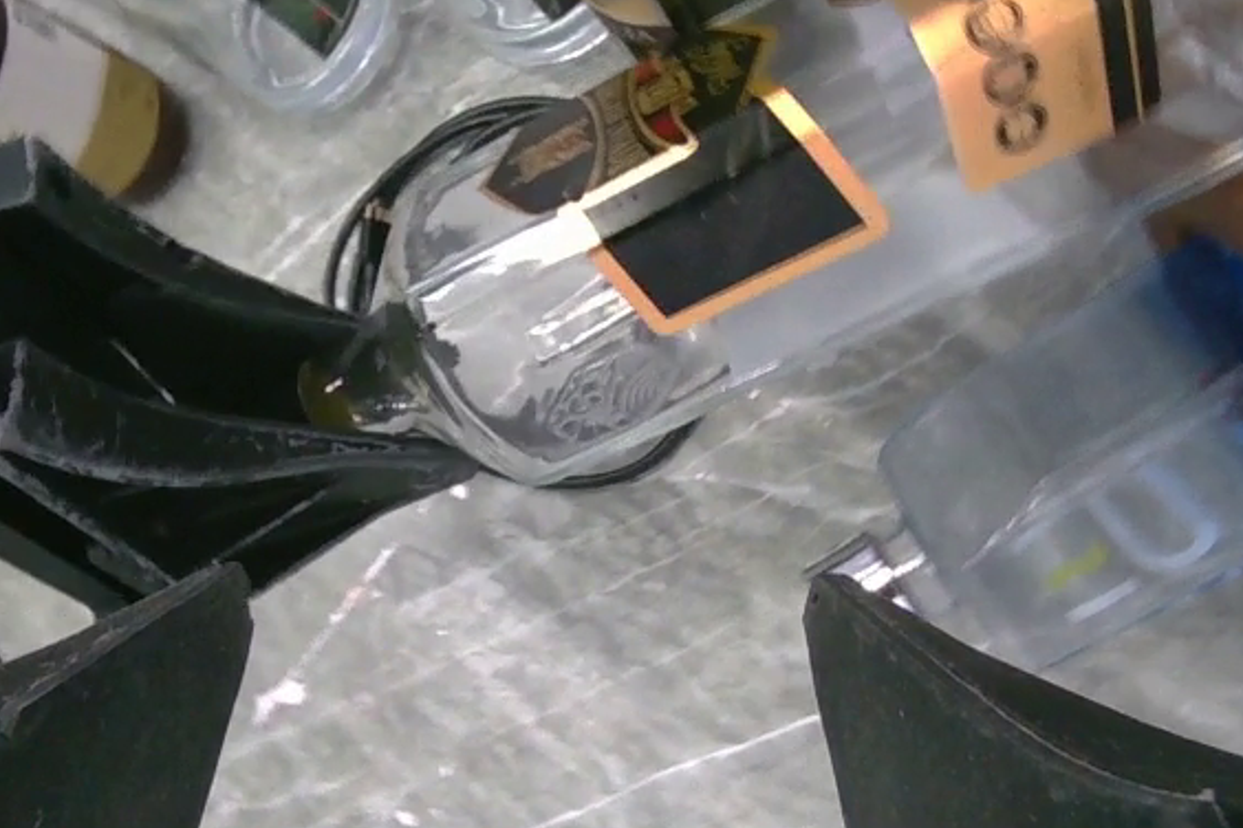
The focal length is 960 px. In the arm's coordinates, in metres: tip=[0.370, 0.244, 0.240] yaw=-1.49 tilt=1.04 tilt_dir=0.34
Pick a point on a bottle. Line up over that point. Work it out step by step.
Bottle: at (538, 357)
Where the gripper would land: (796, 582)
Error right in the picture ≈ -0.022 m
Error up in the picture ≈ 0.050 m
Picture right, in the arm's axes = (cos(yaw), sin(yaw)) = (cos(-1.49), sin(-1.49)) = (0.081, -0.997)
Picture up, in the arm's axes = (-sin(yaw), cos(yaw)) = (0.997, 0.081)
Move = error right · picture right + error up · picture up = -0.022 · (0.081, -0.997) + 0.050 · (0.997, 0.081) = (0.048, 0.026) m
New position = tip + move = (0.370, 0.244) + (0.048, 0.026) = (0.418, 0.270) m
Length of the move = √(0.048² + 0.026²) = 0.055 m
Lined up to begin with (within 0.02 m)? 0.055 ≥ 0.02, so no
